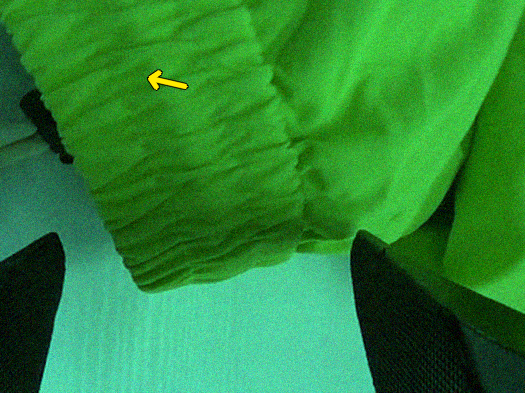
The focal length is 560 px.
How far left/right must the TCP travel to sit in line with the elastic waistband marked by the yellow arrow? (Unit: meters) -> 0.012 m left
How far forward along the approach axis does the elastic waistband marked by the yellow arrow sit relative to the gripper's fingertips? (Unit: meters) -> 0.014 m
